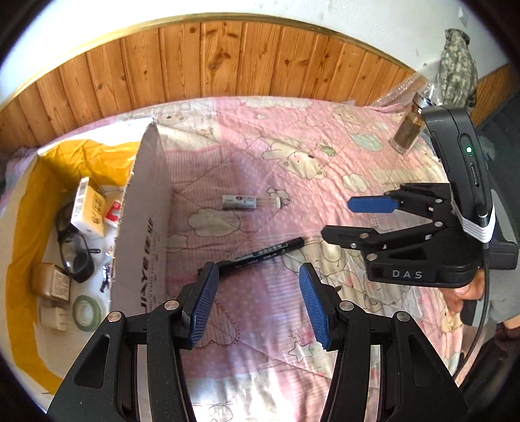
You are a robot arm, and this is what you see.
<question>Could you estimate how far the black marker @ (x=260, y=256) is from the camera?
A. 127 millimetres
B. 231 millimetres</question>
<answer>B</answer>
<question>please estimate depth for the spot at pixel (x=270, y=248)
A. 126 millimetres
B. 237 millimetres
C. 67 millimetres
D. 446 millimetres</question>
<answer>B</answer>
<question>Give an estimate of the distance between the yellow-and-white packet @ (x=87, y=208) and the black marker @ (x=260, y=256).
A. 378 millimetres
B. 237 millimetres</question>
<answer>B</answer>
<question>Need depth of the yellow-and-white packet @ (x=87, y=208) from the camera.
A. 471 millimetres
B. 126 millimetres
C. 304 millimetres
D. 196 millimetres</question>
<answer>D</answer>
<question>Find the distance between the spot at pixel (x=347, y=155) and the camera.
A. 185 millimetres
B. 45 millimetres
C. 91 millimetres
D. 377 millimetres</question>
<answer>D</answer>
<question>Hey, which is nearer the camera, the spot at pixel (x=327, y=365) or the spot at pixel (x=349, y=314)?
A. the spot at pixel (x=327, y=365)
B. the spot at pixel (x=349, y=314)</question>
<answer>B</answer>
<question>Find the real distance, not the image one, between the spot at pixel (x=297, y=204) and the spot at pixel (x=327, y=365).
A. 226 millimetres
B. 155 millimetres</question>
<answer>A</answer>
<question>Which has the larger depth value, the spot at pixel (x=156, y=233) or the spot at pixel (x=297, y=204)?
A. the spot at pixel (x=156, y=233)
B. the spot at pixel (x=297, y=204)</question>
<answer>B</answer>
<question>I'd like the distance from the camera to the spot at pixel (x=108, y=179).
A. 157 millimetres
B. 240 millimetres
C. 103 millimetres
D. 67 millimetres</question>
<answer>B</answer>
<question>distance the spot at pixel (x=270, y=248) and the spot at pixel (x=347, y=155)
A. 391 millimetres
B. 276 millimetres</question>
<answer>B</answer>
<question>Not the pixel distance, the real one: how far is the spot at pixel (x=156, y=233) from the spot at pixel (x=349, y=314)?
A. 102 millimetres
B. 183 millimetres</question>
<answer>B</answer>
